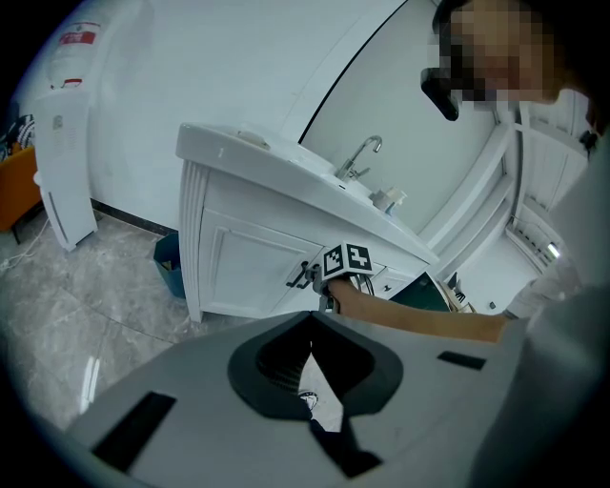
**Question:** Who is nearer to the camera, the faucet at pixel 348,165 or the handles at pixel 300,275?
**Answer:** handles

**Question:** Estimate the distance from the camera to the surface at 374,180. In m, please. No need to be exact. Digits only.
**Answer:** 0.90

**Question:** Measure the straight-line distance from the faucet at pixel 348,165 to the handles at pixel 300,275. In m, please. No need to be exact. Digits only.
**Answer:** 0.56

**Question:** camera to the surface at 420,255 distance pls
In m, please. No need to be exact. Digits only.
**Answer:** 0.49

